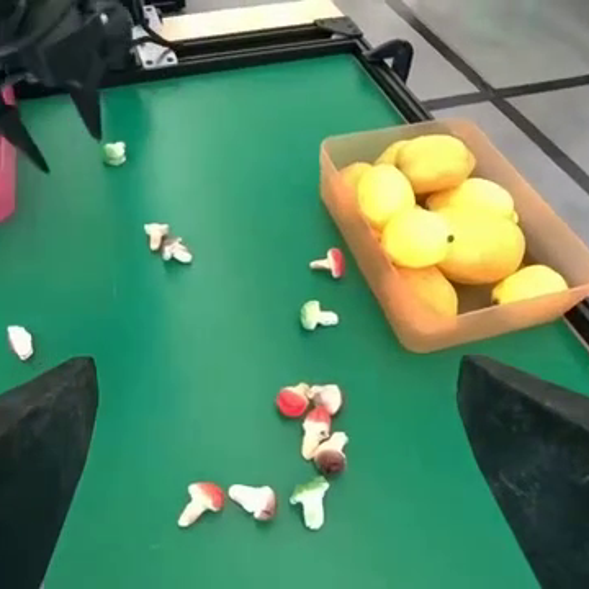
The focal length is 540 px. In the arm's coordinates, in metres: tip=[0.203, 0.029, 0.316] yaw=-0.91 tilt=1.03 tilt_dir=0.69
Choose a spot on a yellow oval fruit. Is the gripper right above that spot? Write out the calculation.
Yellow oval fruit: at (486, 247)
Where the gripper would land: below the image
Offset right in the image ~ 0.216 m
Offset up in the image ~ 0.282 m
Image right, in the arm's axes = (cos(yaw), sin(yaw)) = (cos(-0.91), sin(-0.91)) = (0.614, -0.790)
Image up, in the arm's axes = (-sin(yaw), cos(yaw)) = (0.790, 0.614)
Move = offset right * image right + offset up * image up = 0.216 * (0.614, -0.790) + 0.282 * (0.790, 0.614) = (0.355, 0.003) m
Target = tip + move = (0.203, 0.029) + (0.355, 0.003) = (0.558, 0.032) m
Length of the move = sqrt(0.355**2 + 0.003**2) = 0.355 m
Lined up (within 0.02 m)? 0.355 >= 0.02, so no
